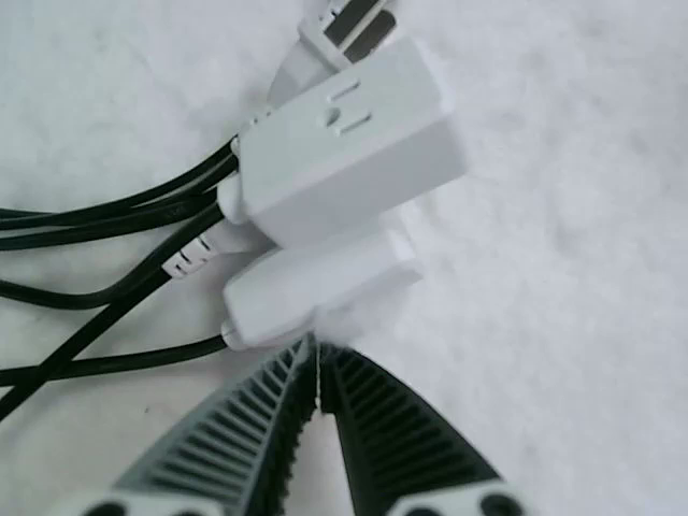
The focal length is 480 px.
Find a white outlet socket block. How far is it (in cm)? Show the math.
Pixel: (367, 140)
Edge pixels: (242, 201), (452, 96)
Size in the image = √((452 − 242)² + (201 − 96)²) = 235 px
Actual size ≈ 4.8 cm
Distance = focal length × actual size / size in the image = 480 × 4.8 / 235 = 9.8 cm
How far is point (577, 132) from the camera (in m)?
0.142
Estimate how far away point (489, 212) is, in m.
0.142
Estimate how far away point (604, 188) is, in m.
0.138
